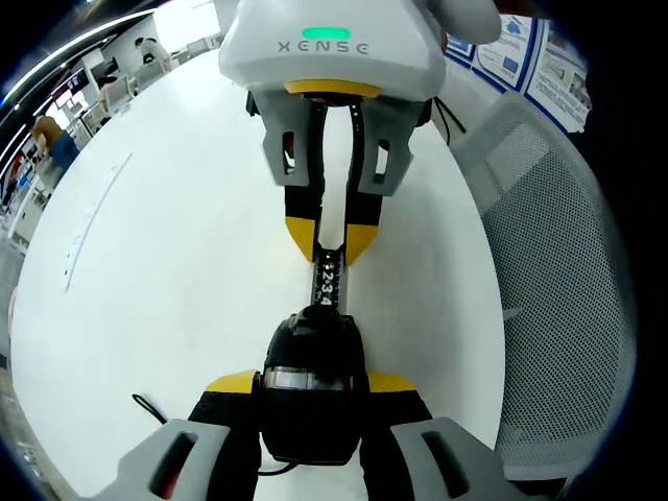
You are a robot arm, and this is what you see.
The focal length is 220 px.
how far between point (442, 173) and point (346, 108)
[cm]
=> Close to 19 cm.
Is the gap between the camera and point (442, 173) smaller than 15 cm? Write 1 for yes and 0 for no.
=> 0
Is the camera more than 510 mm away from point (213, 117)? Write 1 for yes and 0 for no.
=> 0
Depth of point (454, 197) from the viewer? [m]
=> Looks like 0.21 m.
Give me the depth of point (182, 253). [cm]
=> 18 cm.
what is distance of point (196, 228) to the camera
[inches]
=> Maybe 8 in.
